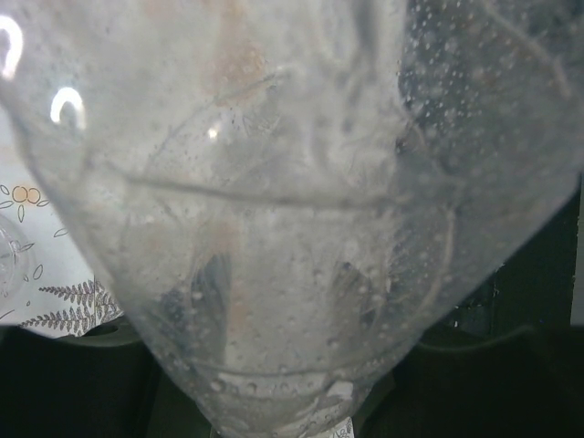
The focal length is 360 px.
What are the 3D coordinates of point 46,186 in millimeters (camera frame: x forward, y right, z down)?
(217, -146, -22)

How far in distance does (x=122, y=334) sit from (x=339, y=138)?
7.07 inches

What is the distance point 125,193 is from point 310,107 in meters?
0.125

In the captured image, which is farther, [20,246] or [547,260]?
[547,260]

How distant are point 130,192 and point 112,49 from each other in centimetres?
8.8

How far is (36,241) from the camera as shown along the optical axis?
8.43 inches

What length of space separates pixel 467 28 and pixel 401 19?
0.045m

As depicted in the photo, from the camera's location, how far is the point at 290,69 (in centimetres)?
22.0

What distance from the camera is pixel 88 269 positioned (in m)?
0.217

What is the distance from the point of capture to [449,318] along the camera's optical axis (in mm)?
235

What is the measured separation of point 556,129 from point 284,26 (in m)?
0.188

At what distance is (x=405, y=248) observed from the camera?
22.4 centimetres

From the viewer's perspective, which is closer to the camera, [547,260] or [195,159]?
[195,159]

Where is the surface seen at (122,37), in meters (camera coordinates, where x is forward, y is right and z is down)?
(0.215, -0.099, -0.112)

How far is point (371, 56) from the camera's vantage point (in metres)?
0.222

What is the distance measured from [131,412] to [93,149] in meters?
0.192

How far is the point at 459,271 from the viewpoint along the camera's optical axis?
0.230m

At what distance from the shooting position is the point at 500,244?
0.231m

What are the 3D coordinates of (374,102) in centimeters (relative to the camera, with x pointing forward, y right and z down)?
(22.4, 5.6, -7.5)

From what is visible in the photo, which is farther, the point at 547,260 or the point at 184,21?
the point at 547,260

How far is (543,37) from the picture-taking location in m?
0.232
